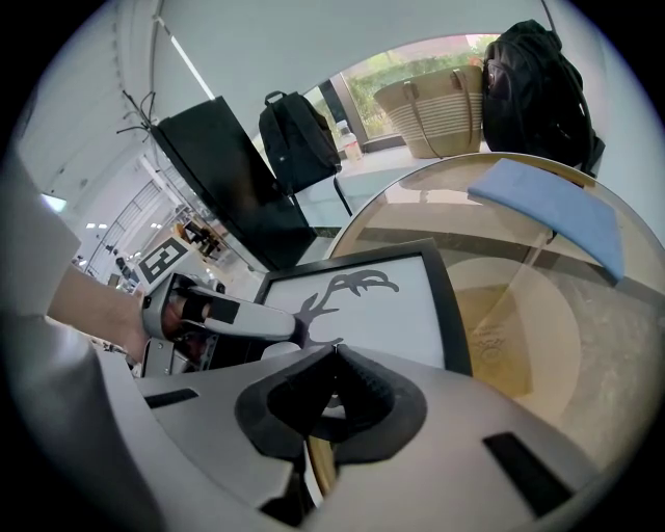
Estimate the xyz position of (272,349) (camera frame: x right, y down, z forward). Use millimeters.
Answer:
(-56, 73, 128)

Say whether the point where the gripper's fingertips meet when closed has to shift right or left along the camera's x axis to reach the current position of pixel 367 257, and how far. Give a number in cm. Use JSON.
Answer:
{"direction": "right", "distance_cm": 3.9}

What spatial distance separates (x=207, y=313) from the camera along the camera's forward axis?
103 millimetres

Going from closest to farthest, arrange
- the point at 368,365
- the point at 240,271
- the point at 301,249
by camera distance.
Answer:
1. the point at 368,365
2. the point at 301,249
3. the point at 240,271

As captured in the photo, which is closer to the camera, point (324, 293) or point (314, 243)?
point (324, 293)

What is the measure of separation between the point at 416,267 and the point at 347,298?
0.069m

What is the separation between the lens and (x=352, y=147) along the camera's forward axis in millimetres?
577

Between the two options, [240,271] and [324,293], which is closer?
[324,293]

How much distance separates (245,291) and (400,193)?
1.291 m

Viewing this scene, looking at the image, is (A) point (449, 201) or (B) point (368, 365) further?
(A) point (449, 201)

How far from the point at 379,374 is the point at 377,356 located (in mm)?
19

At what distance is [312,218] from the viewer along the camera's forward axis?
1022 mm

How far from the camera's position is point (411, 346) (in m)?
0.109

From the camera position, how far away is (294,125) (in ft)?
1.904

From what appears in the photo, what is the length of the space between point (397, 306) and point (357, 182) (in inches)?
24.52

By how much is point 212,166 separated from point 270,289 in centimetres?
82.2

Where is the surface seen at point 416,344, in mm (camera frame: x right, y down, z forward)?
(64, 59, 108)

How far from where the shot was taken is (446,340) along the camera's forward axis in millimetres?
101

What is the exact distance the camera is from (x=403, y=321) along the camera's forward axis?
0.118 metres

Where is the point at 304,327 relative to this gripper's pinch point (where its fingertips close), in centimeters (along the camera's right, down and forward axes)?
(-2.1, 0.1, 3.1)

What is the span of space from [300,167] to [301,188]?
0.108 meters

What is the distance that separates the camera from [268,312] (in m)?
0.128

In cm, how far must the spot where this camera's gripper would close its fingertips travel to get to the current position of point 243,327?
6.6

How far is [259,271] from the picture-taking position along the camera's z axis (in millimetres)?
1225

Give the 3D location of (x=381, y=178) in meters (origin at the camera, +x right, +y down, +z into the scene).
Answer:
(0.178, -0.346, 0.535)

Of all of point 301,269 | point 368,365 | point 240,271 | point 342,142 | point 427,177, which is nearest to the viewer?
point 368,365

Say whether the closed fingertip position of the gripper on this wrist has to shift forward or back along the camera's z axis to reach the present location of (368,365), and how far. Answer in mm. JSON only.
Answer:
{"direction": "back", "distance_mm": 30}
